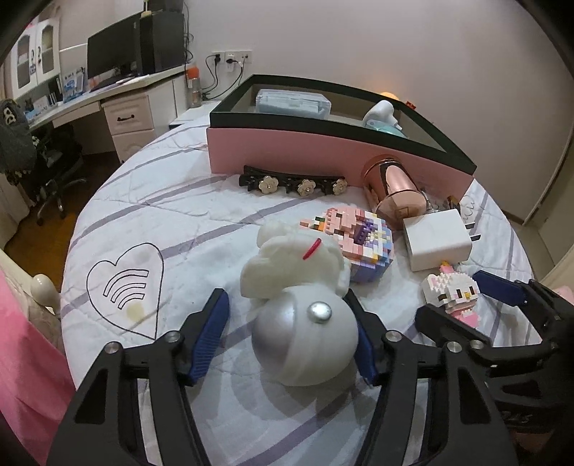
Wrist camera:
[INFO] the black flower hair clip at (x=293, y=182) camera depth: 7.0 inches
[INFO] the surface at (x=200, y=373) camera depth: 2.6 inches
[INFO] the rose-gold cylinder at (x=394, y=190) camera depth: 5.8 inches
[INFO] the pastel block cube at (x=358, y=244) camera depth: 5.0 inches
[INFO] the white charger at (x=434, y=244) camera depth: 5.0 inches
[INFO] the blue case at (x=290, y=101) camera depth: 8.9 inches
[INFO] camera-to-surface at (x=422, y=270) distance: 5.5 inches
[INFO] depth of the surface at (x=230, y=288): 4.7 inches
